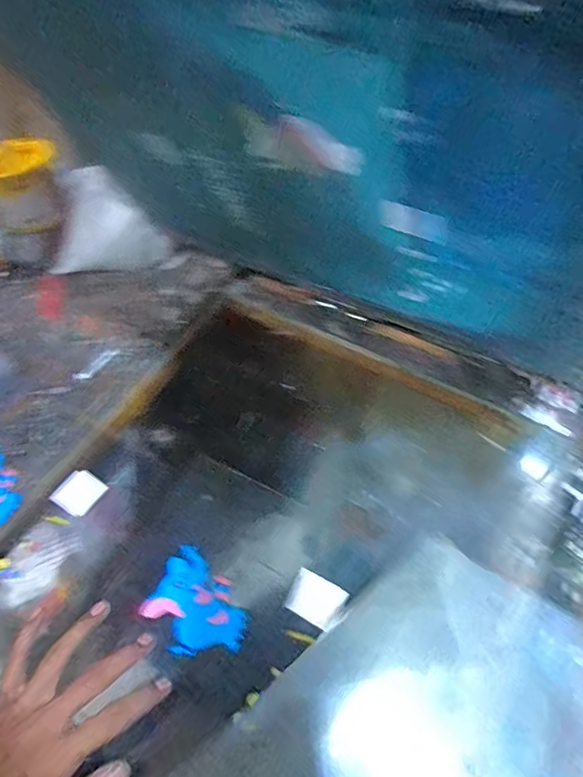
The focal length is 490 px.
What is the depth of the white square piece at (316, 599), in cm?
44.5
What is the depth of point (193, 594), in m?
0.442
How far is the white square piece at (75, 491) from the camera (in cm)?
52.2
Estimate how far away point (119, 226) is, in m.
0.691
